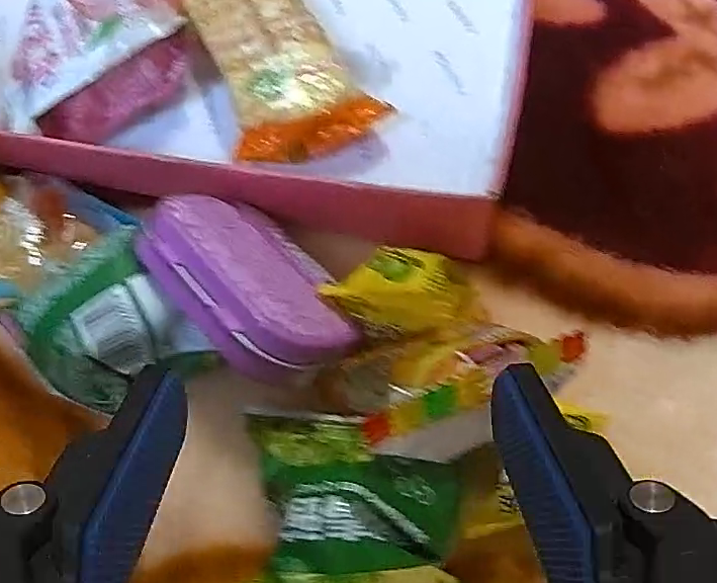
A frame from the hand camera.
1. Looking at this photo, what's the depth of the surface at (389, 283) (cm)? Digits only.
14.9
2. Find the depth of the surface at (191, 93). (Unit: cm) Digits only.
21.2
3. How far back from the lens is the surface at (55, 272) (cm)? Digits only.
15.7
